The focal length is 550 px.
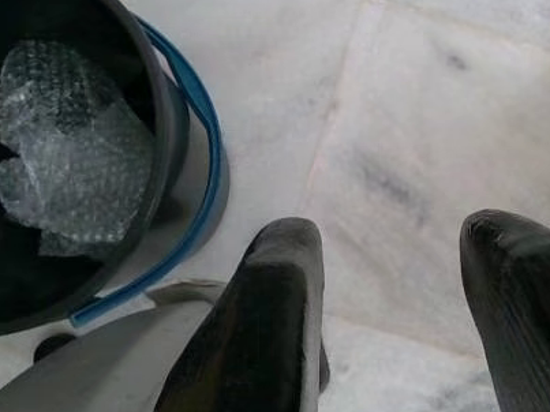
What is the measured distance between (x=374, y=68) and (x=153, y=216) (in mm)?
364

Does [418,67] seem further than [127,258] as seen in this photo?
Yes

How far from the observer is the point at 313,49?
67.9cm

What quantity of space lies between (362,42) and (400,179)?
17.5cm

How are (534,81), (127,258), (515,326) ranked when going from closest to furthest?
1. (515,326)
2. (127,258)
3. (534,81)

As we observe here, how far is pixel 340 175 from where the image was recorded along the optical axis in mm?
657

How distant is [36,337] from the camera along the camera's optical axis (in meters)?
0.72

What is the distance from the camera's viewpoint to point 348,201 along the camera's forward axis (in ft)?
2.14

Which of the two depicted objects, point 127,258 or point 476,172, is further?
point 476,172

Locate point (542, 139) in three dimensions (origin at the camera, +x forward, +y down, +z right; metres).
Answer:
(0.617, -0.077, 0.313)

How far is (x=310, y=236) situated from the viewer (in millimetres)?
92

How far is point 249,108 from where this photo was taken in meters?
0.69

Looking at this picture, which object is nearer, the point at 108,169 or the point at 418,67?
the point at 108,169

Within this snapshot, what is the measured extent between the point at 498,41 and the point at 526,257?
2.122 ft

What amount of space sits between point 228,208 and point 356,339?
0.716 ft

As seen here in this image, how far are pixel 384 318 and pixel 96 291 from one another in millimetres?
343

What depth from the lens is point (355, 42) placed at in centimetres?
66.9

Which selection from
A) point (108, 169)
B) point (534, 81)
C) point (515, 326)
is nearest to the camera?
point (515, 326)

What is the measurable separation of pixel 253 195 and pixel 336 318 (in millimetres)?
177

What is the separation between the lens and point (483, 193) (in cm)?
62.4

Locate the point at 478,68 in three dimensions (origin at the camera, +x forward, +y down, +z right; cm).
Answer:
(63.8, -16.4, 24.3)

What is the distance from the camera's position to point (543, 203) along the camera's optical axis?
0.61 meters

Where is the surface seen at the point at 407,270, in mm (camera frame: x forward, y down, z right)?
(631, 76, 154)
